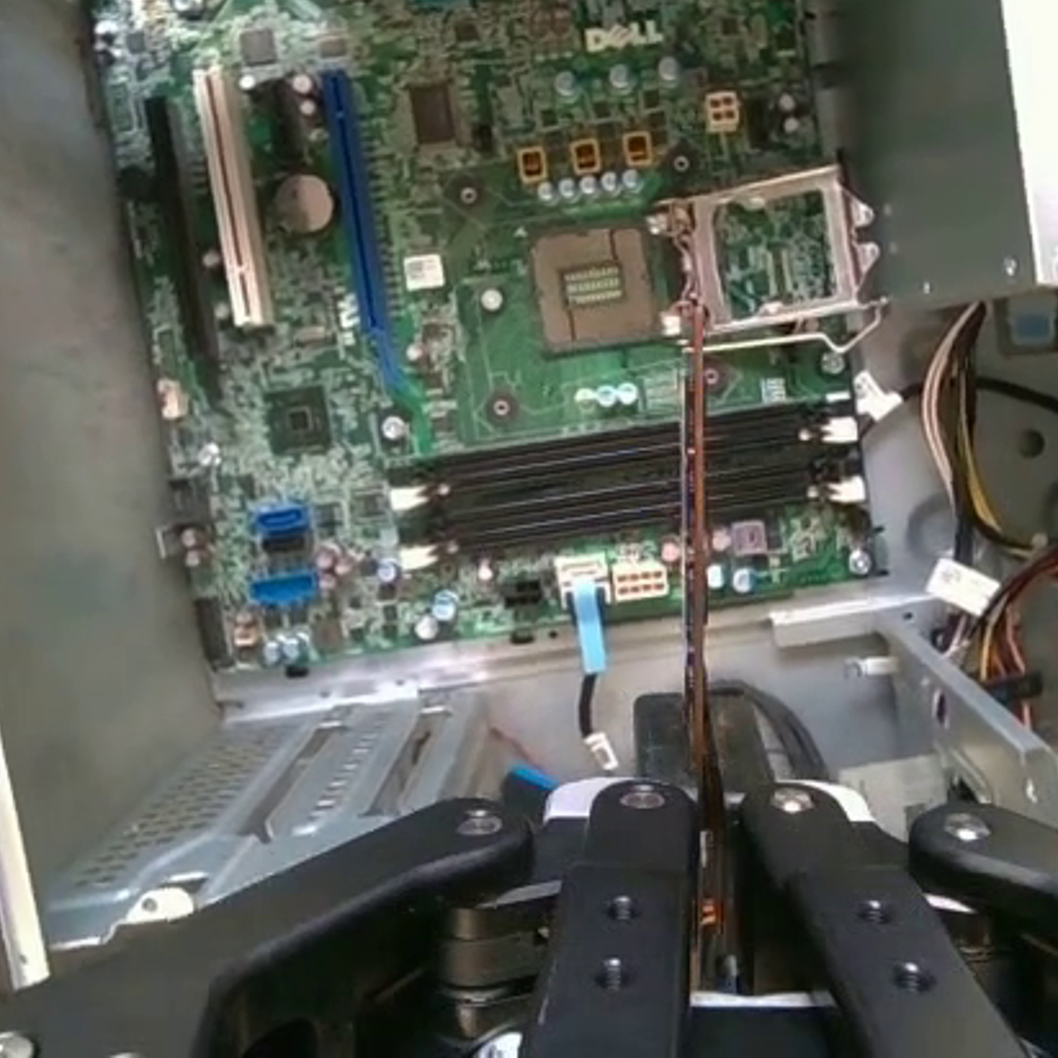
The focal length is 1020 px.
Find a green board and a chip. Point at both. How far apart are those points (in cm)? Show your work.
Green board: pixel (572, 73), depth: about 35.1 cm
Chip: pixel (428, 99), depth: about 34.9 cm
Offset in the image plane: about 5.0 cm
Depth offset = 35.1 - 34.9 = 0.2 cm
Straight-line distance = sqrt(offset in the image plane^2 + depth offset^2) = sqrt(5.0^2 + 0.2^2) = 5.0 cm
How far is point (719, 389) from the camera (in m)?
0.361
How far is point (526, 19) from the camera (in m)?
0.350
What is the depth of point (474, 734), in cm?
34.9
